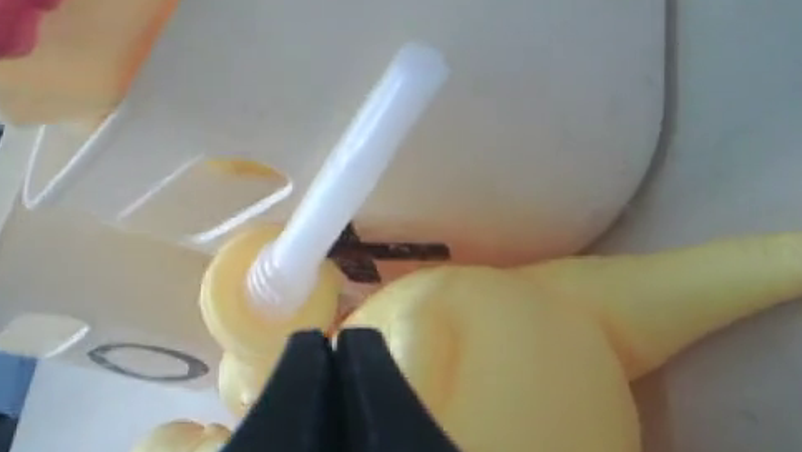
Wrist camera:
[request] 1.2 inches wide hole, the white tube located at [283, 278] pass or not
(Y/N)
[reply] Y
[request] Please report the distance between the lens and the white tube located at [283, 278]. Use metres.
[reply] 0.214
